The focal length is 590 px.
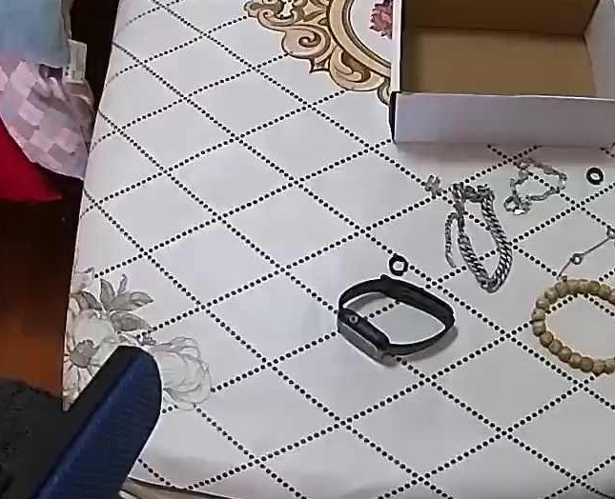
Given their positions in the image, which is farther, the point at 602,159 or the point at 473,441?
the point at 602,159

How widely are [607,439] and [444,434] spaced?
0.114 meters

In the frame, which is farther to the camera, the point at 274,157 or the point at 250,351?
the point at 274,157

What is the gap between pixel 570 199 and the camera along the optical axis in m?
0.409

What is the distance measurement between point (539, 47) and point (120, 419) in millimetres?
468

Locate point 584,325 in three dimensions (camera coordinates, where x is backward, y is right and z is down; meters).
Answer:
(-0.377, 0.192, 0.057)

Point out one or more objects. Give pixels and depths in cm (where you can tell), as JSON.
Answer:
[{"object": "small table", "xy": [250, 199], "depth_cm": 43.8}, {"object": "black smart band", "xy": [395, 318]}, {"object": "empty white cardboard box", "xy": [614, 29], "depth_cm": 38.6}, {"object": "wooden bead bracelet", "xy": [585, 325]}, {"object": "heavy silver chain", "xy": [479, 242]}]

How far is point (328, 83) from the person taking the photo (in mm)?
465

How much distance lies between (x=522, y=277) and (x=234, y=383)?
21.5 cm

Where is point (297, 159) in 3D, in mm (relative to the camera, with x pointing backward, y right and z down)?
(-444, -8, -68)

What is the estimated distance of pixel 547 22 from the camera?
443 millimetres

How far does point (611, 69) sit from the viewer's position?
39.7cm

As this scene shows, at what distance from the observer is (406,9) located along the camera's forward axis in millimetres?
452

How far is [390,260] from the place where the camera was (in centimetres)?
40.8

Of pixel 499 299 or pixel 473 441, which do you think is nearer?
pixel 473 441

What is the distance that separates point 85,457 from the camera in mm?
86

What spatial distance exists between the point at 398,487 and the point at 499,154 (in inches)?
10.07

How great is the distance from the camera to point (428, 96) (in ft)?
1.241
